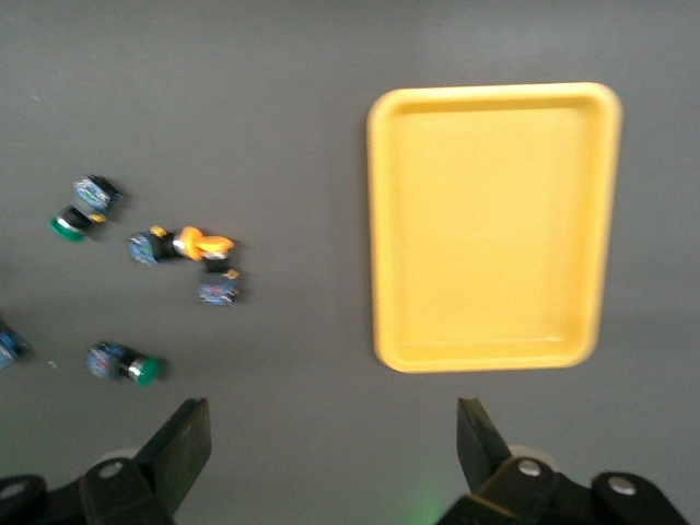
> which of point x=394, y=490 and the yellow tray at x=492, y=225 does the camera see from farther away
point x=394, y=490
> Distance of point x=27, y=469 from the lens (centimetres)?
about 61.7 cm
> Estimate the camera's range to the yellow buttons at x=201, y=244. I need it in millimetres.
about 499 mm
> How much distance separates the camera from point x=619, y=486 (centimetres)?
about 9.4 cm
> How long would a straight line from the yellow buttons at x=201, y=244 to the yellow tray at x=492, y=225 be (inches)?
about 13.7 in
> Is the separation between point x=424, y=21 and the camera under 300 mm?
no
